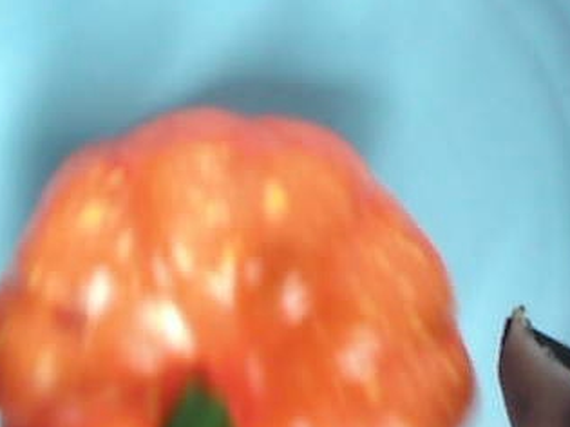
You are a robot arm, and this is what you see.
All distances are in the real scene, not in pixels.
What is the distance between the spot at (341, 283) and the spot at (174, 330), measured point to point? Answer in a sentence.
The actual distance between the spot at (341, 283) and the spot at (174, 330) is close to 2.4 cm.

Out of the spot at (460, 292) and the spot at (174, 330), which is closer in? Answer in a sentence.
In the comparison between the spot at (460, 292) and the spot at (174, 330), the closer to the camera is the spot at (174, 330).

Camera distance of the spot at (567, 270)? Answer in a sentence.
The spot at (567, 270) is at a depth of 17.6 cm.

